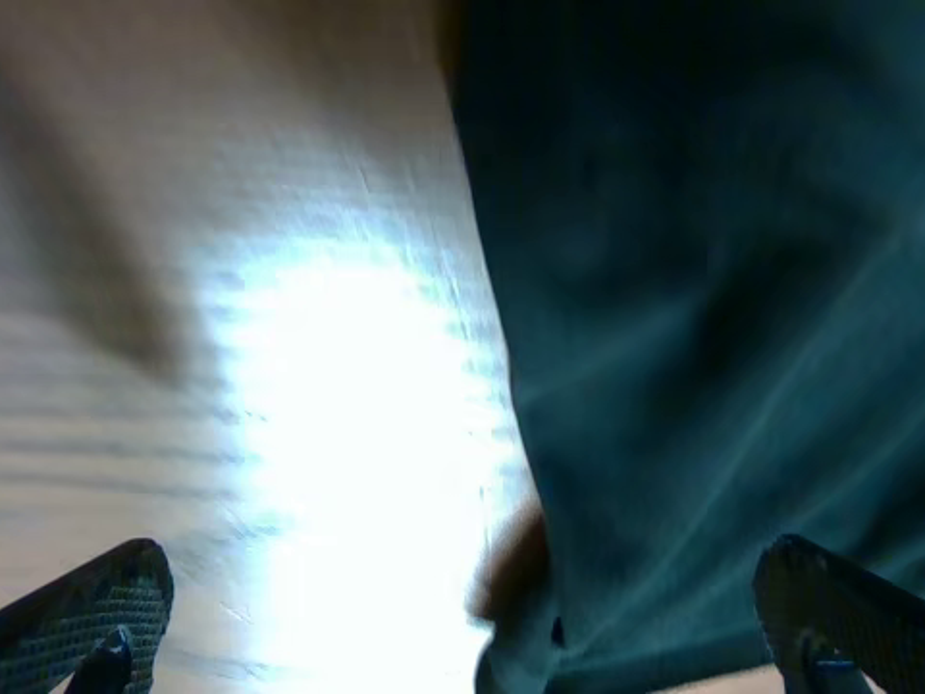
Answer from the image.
For the fingertips to be even with the black fabric at (775, 172), the arm must advance 4.5cm.
In the wrist camera view, aligning the jaws with the black fabric at (775, 172) takes a move of 5.7cm right and 5.1cm up.
